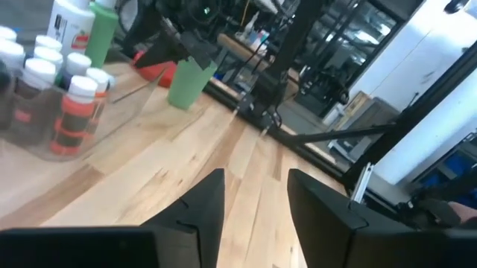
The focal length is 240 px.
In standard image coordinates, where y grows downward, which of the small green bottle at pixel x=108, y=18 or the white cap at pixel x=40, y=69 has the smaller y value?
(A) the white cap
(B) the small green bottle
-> (B)
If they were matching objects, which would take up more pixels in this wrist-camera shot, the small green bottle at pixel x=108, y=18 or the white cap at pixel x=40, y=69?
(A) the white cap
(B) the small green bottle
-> (A)
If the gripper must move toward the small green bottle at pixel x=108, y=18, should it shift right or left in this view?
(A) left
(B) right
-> (A)
